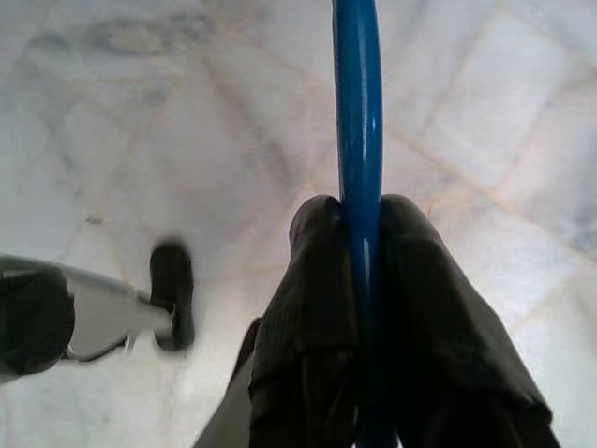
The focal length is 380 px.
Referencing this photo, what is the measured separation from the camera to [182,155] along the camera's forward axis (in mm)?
646

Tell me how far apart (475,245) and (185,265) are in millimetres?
474

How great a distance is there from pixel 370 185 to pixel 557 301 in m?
0.66

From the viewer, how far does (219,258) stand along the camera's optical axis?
63.6 centimetres

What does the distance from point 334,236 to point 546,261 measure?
2.131 feet

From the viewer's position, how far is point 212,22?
647 millimetres

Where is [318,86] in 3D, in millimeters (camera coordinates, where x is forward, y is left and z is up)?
(626, -33, 229)

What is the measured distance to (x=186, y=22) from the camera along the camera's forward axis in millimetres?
652

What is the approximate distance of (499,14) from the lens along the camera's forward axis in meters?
0.60

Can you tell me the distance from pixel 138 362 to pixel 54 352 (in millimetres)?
344

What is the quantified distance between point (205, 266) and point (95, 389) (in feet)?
0.95

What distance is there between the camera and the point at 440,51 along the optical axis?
611mm

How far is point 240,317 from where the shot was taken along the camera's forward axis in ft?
2.07

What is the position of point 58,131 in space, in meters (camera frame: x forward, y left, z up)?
(0.671, 0.430, 0.166)

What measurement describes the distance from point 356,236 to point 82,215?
70.4 centimetres

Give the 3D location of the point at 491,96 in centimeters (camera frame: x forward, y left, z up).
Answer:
(60.2, -31.1, 20.6)

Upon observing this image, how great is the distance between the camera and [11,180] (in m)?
0.68

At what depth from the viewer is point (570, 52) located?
1.942 ft
